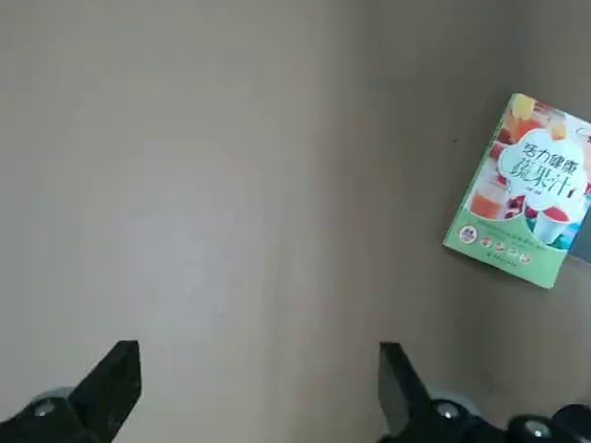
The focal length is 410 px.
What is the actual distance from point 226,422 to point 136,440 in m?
0.146

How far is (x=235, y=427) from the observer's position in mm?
641

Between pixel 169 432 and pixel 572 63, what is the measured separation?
818mm

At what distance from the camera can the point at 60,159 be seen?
568 mm

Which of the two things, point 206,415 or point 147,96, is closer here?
point 147,96

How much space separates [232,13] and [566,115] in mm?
492

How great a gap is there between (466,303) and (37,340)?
0.659m

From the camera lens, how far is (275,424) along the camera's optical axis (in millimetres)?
644

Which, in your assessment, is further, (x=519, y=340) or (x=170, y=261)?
(x=519, y=340)

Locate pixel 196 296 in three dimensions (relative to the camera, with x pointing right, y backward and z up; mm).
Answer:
(-149, -607, -113)

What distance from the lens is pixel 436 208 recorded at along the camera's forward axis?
1.986 ft

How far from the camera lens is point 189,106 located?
1.858 feet

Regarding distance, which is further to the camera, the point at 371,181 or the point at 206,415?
the point at 206,415

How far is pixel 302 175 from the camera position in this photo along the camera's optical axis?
0.588 m

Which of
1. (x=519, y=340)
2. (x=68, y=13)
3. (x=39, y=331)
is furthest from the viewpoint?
(x=519, y=340)

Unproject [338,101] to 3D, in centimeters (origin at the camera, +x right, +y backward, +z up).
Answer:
(6.1, -57.5, 17.1)

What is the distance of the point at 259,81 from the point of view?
0.566 meters

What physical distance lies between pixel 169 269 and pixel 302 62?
356mm

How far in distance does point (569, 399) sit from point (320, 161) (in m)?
0.552

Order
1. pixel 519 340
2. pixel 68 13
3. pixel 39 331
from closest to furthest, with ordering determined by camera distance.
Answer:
pixel 68 13
pixel 39 331
pixel 519 340

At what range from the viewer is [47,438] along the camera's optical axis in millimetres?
82

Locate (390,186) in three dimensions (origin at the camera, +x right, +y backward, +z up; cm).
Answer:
(13.8, -59.7, 5.1)

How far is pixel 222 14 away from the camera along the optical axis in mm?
551
